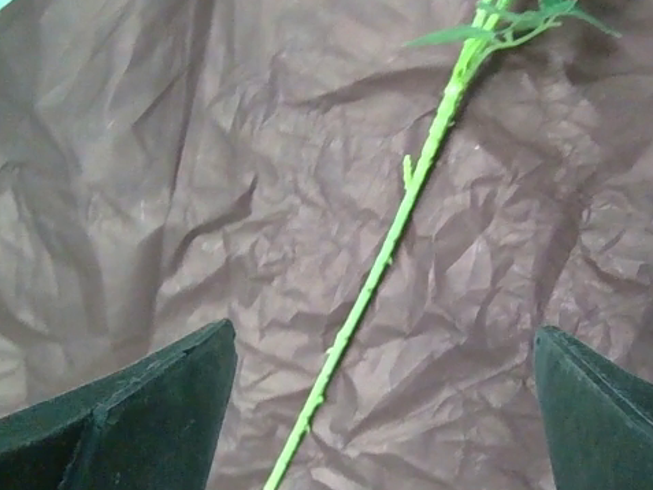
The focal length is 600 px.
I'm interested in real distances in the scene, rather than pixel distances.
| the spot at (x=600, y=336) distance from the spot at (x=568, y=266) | 3.3 centimeters |
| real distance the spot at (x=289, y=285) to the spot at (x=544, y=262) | 12.2 centimeters |
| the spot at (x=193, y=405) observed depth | 12.3 centimeters |
